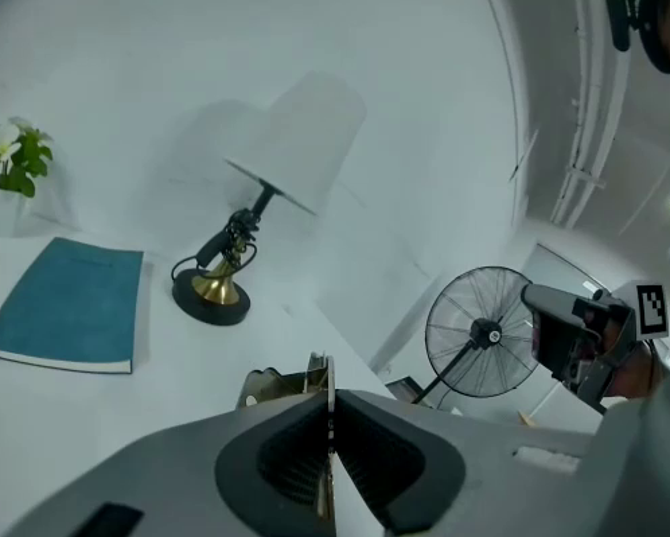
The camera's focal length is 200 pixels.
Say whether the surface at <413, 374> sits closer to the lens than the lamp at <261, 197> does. nope
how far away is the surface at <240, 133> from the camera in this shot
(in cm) 31.0cm
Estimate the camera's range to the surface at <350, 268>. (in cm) 64.6cm
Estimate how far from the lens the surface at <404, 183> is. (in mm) 601mm
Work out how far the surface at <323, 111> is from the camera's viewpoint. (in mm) 225mm
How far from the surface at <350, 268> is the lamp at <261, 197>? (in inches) 16.1in
